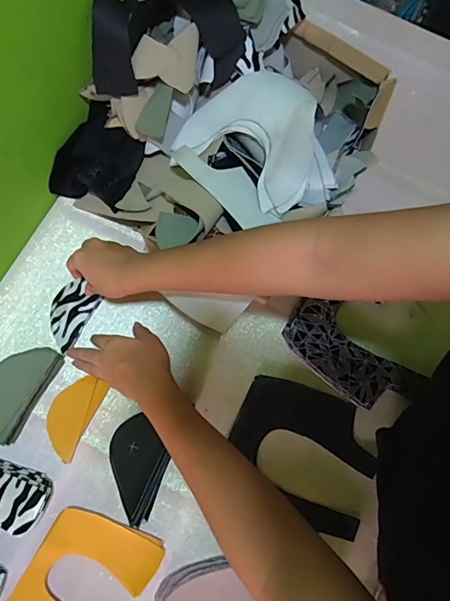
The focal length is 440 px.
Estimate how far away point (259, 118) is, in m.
0.486
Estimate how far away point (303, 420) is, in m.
0.535
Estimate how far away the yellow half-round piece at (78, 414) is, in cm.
54.2
